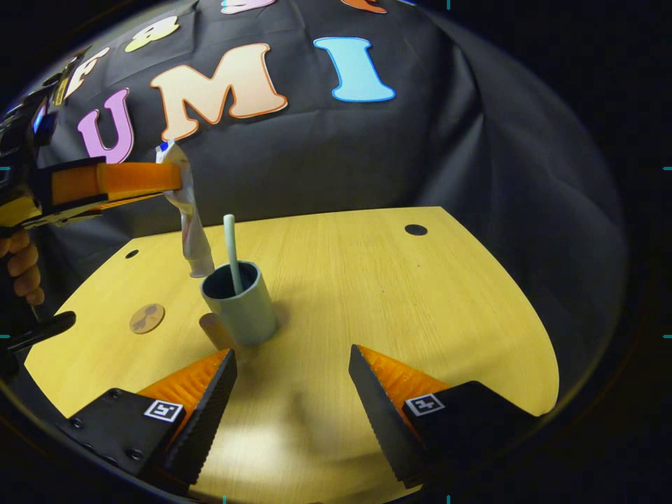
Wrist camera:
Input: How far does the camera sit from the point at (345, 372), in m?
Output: 0.212 m
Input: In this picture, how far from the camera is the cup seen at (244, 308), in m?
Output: 0.212 m
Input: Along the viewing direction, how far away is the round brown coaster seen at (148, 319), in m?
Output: 0.271 m
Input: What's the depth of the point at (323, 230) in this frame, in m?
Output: 0.512 m
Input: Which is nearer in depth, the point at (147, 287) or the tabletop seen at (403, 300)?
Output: the tabletop seen at (403, 300)
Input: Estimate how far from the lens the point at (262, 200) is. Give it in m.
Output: 0.586 m
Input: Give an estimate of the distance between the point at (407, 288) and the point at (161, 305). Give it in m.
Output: 0.427 m
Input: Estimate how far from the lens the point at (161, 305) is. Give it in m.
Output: 0.308 m
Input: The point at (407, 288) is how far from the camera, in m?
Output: 0.327 m
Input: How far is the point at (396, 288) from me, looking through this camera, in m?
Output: 0.329 m
